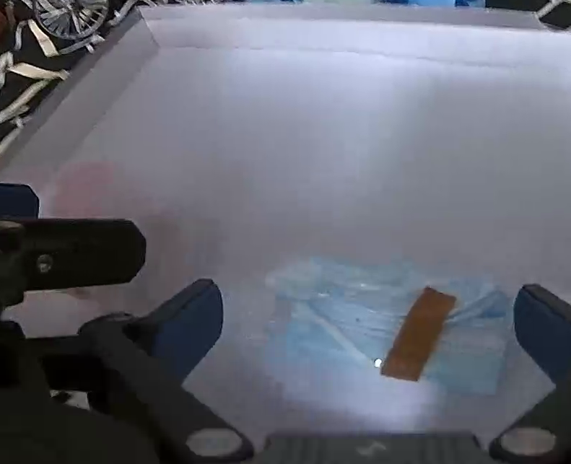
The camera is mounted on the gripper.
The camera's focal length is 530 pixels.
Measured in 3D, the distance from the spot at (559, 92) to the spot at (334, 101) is 4 inches.
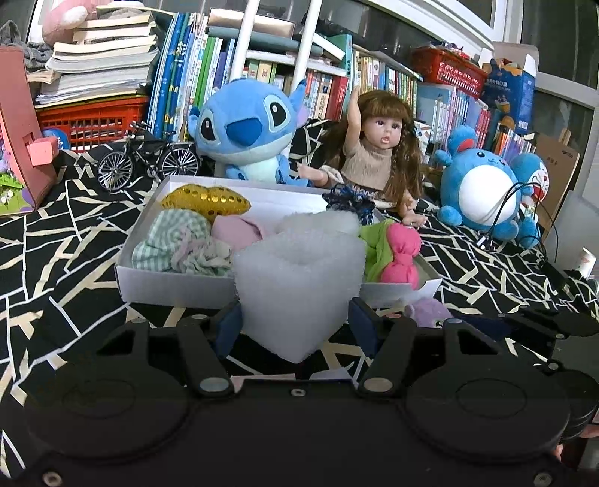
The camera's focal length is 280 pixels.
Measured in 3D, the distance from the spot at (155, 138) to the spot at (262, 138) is 7 inches.
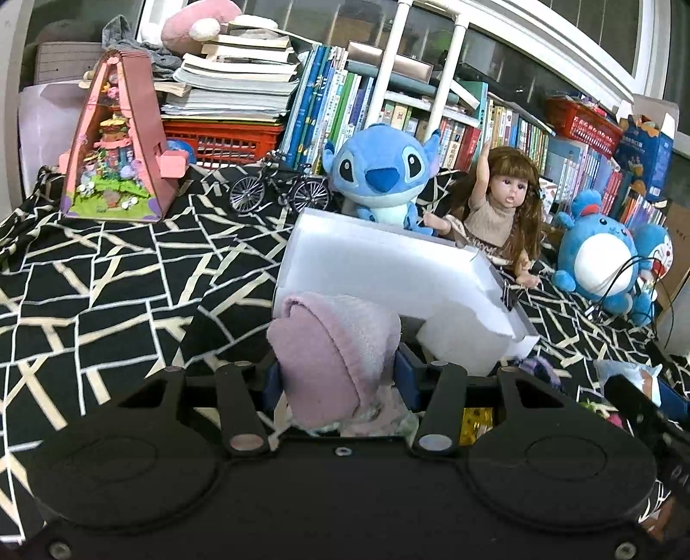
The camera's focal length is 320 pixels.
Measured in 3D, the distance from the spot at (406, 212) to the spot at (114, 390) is 18 inches.
